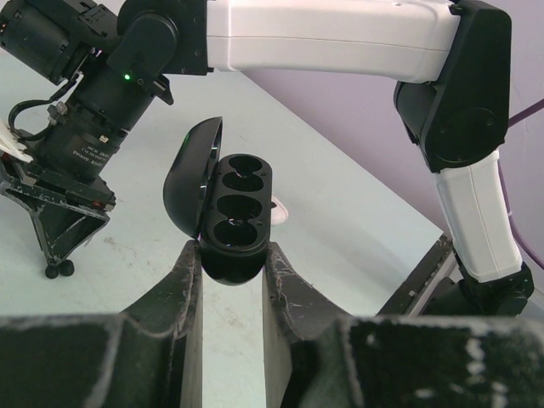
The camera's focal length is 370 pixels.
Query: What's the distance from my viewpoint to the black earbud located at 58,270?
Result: Roughly 34.9 centimetres.
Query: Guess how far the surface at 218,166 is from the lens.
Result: Estimated at 14.5 centimetres.
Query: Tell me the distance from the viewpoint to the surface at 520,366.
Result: Maybe 3.3 centimetres.
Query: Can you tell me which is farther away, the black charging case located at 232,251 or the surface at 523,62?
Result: Probably the surface at 523,62.
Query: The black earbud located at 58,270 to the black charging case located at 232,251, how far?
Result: Looks like 31.3 centimetres.
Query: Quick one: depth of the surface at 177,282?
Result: About 9.6 centimetres.
